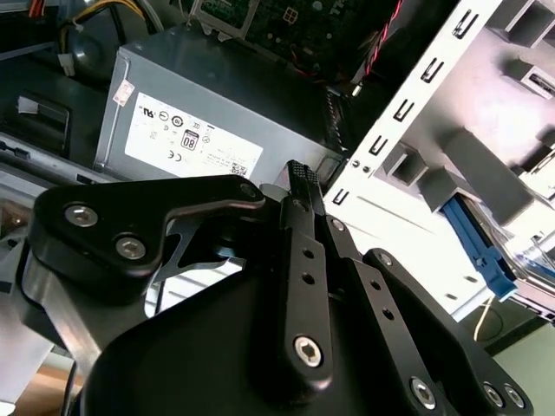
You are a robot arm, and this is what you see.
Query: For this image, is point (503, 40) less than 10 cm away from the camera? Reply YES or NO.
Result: NO
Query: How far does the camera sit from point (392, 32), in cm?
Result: 17 cm
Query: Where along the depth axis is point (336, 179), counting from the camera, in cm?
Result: 20 cm
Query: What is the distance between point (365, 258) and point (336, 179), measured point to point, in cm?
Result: 9 cm
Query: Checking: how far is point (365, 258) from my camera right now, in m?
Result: 0.12 m
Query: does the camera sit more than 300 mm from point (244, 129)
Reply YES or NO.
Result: NO
